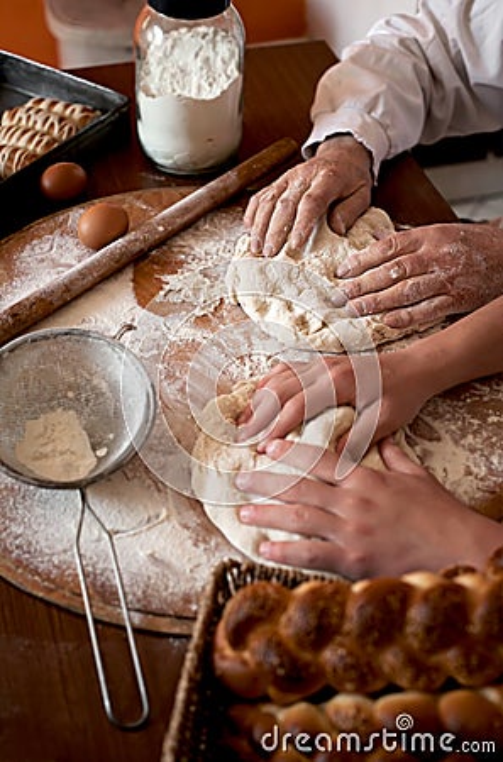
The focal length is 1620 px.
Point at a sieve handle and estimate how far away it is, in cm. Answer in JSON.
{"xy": [93, 629], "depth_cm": 122.6}
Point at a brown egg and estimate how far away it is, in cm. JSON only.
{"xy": [102, 224], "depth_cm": 155.4}
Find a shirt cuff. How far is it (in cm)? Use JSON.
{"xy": [351, 127], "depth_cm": 163.9}
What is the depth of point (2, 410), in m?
1.36
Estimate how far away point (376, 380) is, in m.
1.37
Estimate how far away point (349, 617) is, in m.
1.11
